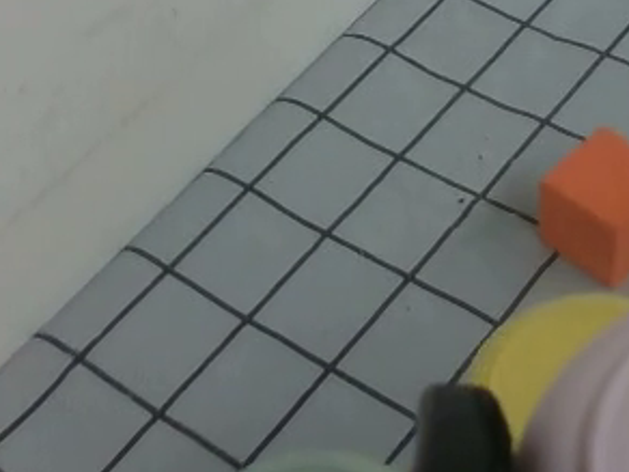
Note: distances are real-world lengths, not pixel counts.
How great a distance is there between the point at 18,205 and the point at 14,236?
0.013 metres

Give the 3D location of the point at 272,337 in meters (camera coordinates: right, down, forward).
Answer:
(-0.017, 0.041, 0.532)

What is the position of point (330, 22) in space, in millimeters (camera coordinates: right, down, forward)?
(8, -101, 616)

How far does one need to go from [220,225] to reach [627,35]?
21.5cm

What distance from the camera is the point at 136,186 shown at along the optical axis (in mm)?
555

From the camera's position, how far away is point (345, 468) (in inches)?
11.29

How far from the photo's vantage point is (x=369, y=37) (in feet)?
2.131

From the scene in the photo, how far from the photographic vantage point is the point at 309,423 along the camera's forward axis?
0.503 metres

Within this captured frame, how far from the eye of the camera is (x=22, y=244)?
52.0 centimetres

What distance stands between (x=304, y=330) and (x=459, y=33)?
0.193 metres

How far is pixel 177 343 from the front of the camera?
541 mm

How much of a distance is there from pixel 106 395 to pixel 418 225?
147 millimetres

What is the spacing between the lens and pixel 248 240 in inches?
22.29

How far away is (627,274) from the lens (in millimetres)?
519

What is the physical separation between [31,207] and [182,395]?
95 mm

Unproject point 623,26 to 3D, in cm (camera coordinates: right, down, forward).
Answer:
(14.8, -10.0, 62.1)

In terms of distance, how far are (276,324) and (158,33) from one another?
0.127 m

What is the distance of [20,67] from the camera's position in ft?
1.558
